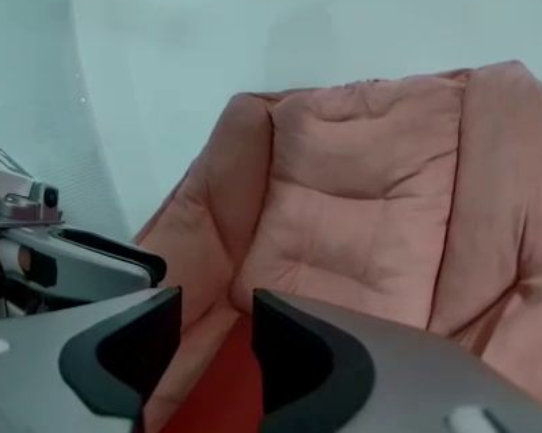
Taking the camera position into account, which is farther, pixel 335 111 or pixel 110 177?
pixel 110 177

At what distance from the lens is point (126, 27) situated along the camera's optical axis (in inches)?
24.68

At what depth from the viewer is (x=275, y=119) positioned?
1.406 ft

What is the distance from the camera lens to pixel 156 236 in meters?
0.35

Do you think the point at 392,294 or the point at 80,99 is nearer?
the point at 392,294

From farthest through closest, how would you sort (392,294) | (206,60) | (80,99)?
(80,99)
(206,60)
(392,294)

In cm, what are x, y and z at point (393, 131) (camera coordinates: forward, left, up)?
(30.1, -20.0, 12.7)

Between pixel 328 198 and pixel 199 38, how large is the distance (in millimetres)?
680

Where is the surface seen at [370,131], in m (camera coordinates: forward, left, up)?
(0.322, -0.171, 0.135)

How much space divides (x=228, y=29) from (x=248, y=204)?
556 millimetres

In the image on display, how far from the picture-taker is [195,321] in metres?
0.37

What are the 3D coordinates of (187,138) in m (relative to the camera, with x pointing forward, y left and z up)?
(0.766, 0.341, 0.328)

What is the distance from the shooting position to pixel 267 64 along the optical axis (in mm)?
486

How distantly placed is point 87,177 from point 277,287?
1101 millimetres

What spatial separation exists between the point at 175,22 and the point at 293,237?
0.88 m

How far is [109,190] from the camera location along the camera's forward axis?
909mm

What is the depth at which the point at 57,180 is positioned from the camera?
659mm

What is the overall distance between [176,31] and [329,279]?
948 mm

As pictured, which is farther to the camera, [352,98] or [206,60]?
[206,60]

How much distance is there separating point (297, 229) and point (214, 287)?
201mm

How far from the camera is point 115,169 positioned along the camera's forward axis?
91.5cm

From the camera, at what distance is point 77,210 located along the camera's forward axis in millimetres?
784

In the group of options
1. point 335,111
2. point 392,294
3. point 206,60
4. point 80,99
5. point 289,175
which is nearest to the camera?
point 392,294
